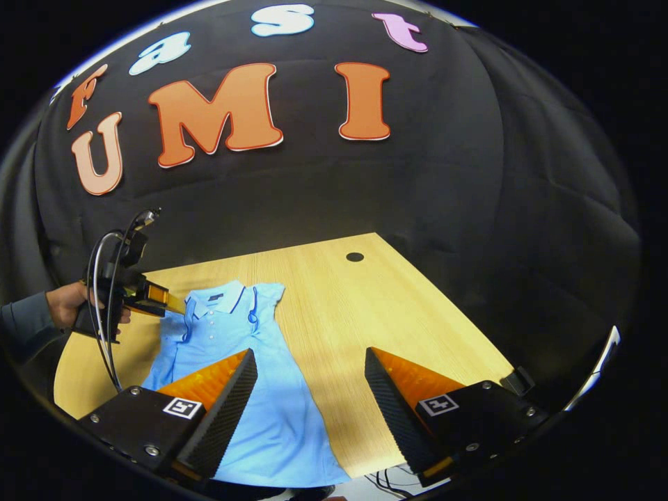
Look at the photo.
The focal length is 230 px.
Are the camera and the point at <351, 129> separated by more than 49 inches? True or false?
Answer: False
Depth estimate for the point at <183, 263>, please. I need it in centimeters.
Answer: Approximately 61.6 centimeters.
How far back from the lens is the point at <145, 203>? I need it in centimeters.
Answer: The camera is 46.1 centimeters from the point at <145, 203>.
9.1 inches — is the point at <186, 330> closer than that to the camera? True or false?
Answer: False
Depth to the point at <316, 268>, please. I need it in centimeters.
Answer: Around 59.0 centimeters.
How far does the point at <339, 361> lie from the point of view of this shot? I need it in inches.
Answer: I'd estimate 12.6 inches.
